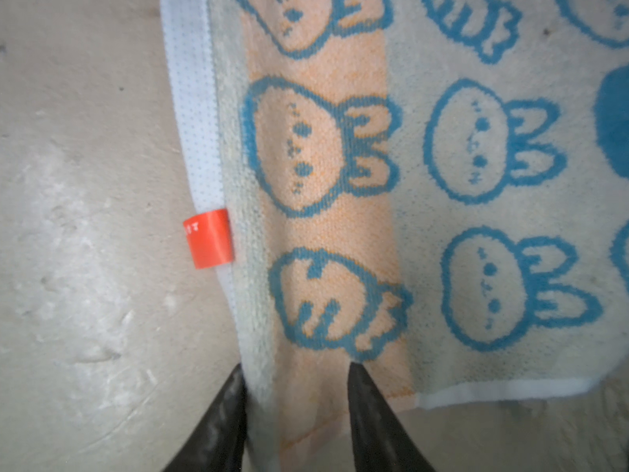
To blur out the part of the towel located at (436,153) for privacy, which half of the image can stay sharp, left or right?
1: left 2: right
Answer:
1
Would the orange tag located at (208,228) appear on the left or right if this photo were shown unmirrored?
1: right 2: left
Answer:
2
